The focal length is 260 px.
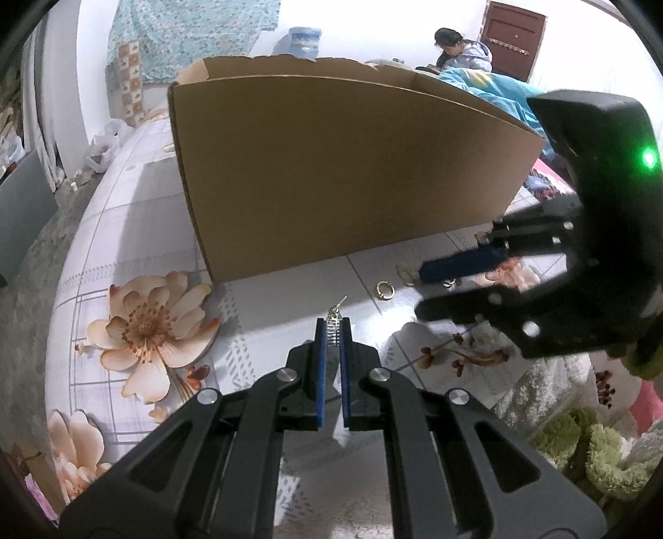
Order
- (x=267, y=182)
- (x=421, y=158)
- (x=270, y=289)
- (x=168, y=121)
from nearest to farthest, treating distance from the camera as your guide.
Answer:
(x=267, y=182) < (x=421, y=158) < (x=270, y=289) < (x=168, y=121)

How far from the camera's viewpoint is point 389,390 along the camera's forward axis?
2.77 inches

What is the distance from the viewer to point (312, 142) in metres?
0.10

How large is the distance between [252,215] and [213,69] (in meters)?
0.21

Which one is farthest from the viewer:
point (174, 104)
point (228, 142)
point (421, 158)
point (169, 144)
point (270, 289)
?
point (169, 144)

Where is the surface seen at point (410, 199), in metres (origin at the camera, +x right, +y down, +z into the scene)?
(0.048, -0.041, 0.150)

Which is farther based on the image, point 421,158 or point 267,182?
point 421,158

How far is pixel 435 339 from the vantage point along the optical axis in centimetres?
13.9

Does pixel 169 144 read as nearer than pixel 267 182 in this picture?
No

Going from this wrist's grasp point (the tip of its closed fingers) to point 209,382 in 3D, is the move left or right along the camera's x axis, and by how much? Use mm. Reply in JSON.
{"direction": "left", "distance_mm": 60}

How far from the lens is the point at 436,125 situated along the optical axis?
0.11m

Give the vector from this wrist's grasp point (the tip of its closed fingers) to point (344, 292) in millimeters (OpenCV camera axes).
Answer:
(7, -18, 21)

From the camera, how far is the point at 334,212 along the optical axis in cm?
13.3

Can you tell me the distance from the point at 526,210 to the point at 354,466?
0.630ft

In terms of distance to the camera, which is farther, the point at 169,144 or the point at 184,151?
the point at 169,144

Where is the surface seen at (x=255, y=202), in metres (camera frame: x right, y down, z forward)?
(-0.035, -0.028, 0.108)

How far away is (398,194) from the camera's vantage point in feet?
0.47

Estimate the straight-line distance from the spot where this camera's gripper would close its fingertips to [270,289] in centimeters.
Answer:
4.4

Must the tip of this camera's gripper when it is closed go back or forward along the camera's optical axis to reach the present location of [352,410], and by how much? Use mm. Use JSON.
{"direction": "back", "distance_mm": 63}

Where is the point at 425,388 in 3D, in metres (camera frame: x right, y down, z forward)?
(0.049, 0.066, 0.118)

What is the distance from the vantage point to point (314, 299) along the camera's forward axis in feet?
0.48

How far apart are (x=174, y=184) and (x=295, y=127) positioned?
0.589ft

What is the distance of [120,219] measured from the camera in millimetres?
159

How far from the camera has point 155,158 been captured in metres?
0.23

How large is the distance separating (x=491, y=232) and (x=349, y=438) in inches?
5.94

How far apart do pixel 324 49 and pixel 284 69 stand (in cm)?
195.4

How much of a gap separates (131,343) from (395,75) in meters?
0.40
